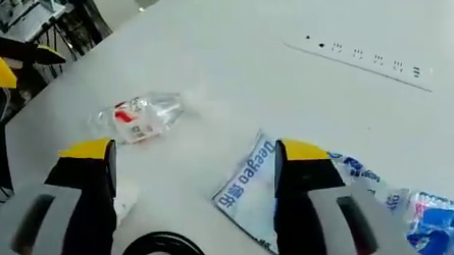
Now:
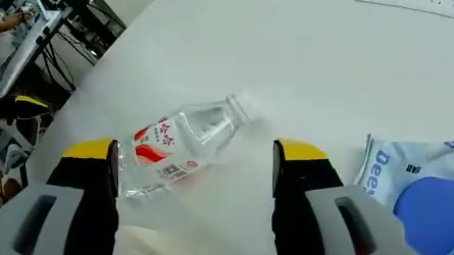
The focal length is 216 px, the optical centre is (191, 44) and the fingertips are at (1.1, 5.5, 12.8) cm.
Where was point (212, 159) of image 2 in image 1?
[163, 130]
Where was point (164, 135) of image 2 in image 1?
[136, 106]
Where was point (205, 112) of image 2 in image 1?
[164, 98]
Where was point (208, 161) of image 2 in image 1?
[160, 130]
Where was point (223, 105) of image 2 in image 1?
[175, 96]
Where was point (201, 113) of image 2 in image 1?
[161, 98]
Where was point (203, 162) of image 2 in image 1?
[157, 130]
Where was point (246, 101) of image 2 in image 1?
[191, 99]
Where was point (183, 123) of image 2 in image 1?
[148, 104]
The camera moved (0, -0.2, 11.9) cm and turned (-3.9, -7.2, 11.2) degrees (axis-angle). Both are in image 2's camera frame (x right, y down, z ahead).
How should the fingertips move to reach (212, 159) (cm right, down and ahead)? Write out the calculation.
In image 1: (163, 130)
Lens distortion: too large to triangulate
Depth: about 17.9 cm
Right of the camera: about 2.0 cm
Down from the camera: about 10.7 cm
Offset = (right, down, depth) - fingertips = (2.0, 10.7, 17.9) - (1.1, 5.5, 12.8) = (0.9, 5.2, 5.1) cm
Would the fingertips close on that exact spot? no
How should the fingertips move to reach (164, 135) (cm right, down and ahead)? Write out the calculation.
In image 1: (136, 106)
Lens distortion: small
With the camera's turn undone = (136, 106) rotated by (3.9, 7.2, -11.2) degrees = (176, 96)
Shift in y = 96 - 135 = -39 px
Pixels from centre = 96 - 44 = 52 px
Depth = (focal length * move down - pixels from centre * move ahead) / shift = (216 * (-0.2) - 52 * 11.9) / (-39) = (-43.2 - 618.8) / (-39) = -662 / (-39) = 17.0 cm
Right of the camera: about -2.2 cm
Down from the camera: about 7.7 cm
Offset = (right, down, depth) - fingertips = (-2.2, 7.7, 17.0) - (1.1, 5.5, 12.8) = (-3.3, 2.2, 4.2) cm
Would the fingertips close on that exact spot? no
